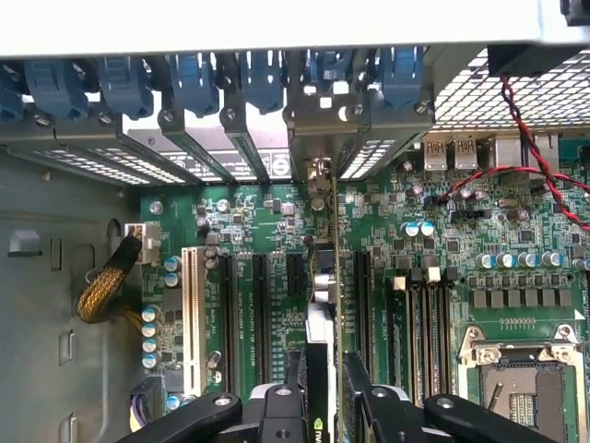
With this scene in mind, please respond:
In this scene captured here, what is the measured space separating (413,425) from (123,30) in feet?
0.350

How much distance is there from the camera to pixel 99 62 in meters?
0.101

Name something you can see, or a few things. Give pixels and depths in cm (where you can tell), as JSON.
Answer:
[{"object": "motherboard", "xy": [259, 222], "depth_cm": 22.5}, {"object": "gpu", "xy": [322, 295]}]

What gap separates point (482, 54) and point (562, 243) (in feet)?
0.541

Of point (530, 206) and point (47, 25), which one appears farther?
point (530, 206)

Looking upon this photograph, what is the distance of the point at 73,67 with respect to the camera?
0.106 m

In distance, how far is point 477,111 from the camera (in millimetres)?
163

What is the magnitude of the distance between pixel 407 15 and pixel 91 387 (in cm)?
20.7

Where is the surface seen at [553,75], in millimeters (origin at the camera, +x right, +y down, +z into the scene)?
(92, -53, 128)

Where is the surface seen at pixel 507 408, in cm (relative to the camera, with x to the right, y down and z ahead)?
(12.9, 11.1, 21.7)

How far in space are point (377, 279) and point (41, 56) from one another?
0.635ft

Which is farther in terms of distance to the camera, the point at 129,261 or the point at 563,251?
the point at 563,251

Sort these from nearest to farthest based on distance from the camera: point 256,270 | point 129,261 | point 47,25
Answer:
point 47,25 < point 129,261 < point 256,270

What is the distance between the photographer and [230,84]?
114 millimetres

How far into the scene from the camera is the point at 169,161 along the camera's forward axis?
163mm

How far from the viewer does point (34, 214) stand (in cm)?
14.5

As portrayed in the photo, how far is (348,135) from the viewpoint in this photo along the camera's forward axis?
12.6cm

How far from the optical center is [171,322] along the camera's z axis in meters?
0.221
